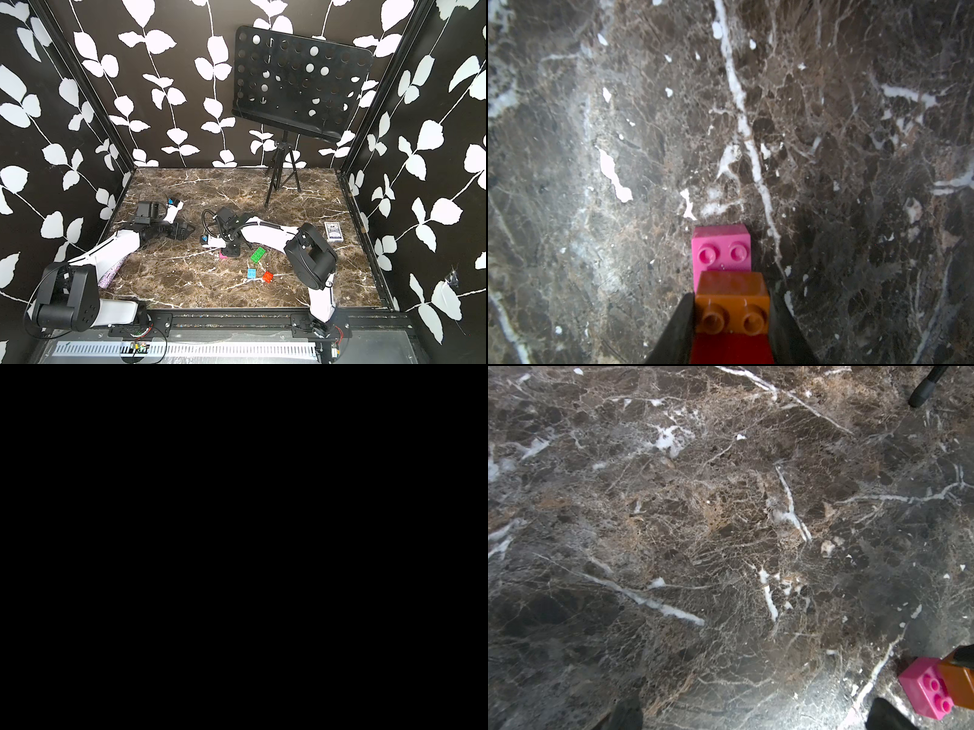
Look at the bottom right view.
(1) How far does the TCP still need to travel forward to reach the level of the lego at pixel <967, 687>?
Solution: Depth-wise, along the approach, the lego at pixel <967, 687> lies in front of the fingers by 6 cm.
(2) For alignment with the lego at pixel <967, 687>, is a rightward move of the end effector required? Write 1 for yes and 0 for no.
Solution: 1
